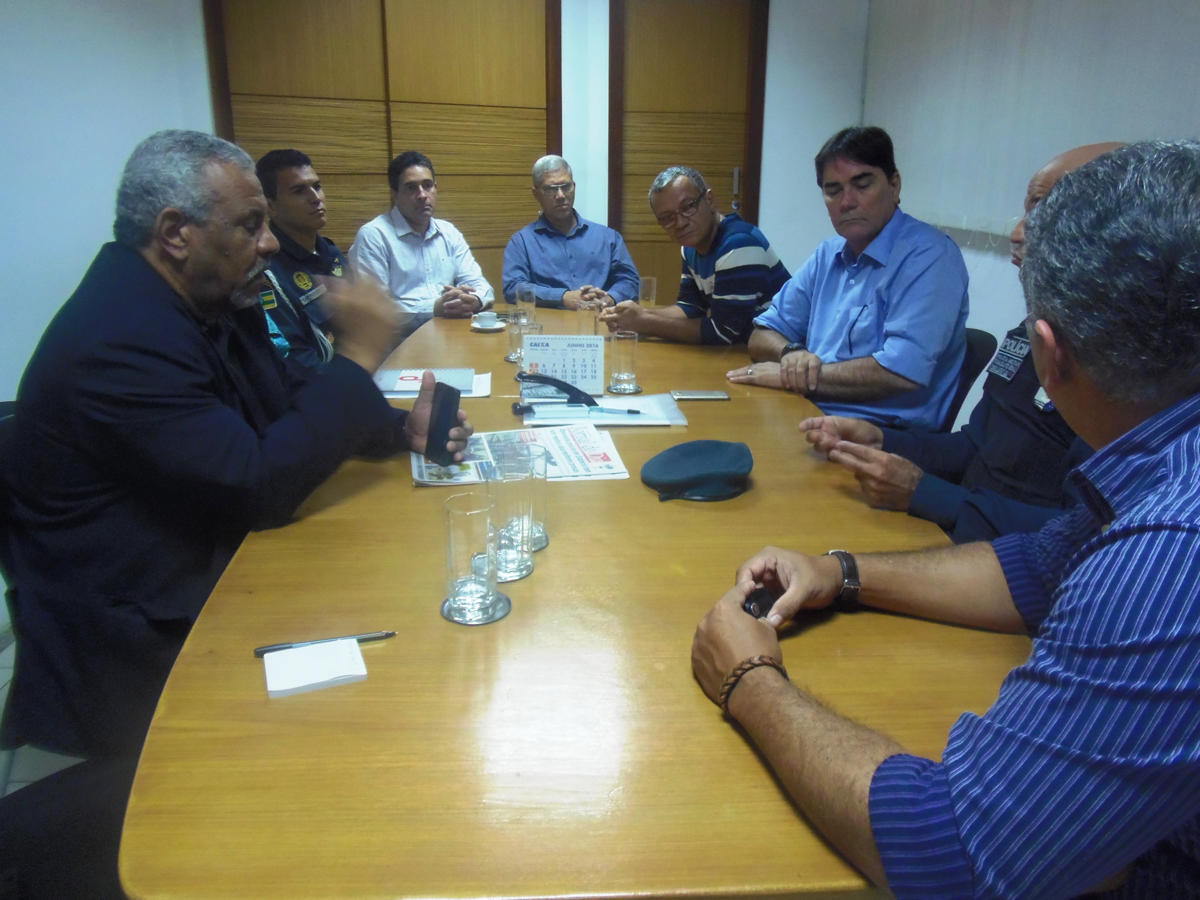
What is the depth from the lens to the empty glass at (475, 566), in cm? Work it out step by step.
Opposite edges: (457, 494), (480, 624)
Physical size parallel to the image plane ≈ 15.6 cm
Apparent size = sqrt((480 - 457)^2 + (624 - 494)^2) = 132 px
Focal length ≈ 830 px
Depth = focal length * physical size / apparent size = 830 * 15.6 / 132 = 98.1 cm
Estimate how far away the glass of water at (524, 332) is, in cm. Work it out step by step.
Opposite edges: (534, 322), (531, 372)
Physical size parallel to the image plane ≈ 13.6 cm
Apparent size = sqrt((534 - 531)^2 + (372 - 322)^2) = 50 px
Depth = focal length * physical size / apparent size = 830 * 13.6 / 50 = 225.8 cm
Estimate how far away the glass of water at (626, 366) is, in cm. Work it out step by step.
Opposite edges: (628, 331), (624, 394)
Physical size parallel to the image plane ≈ 15.2 cm
Apparent size = sqrt((628 - 624)^2 + (394 - 331)^2) = 63 px
Depth = focal length * physical size / apparent size = 830 * 15.2 / 63 = 200.3 cm
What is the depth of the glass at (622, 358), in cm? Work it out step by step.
Opposite edges: (623, 330), (623, 394)
Physical size parallel to the image plane ≈ 15.2 cm
Apparent size = 394 - 330 = 64 px
Depth = focal length * physical size / apparent size = 830 * 15.2 / 64 = 197.1 cm
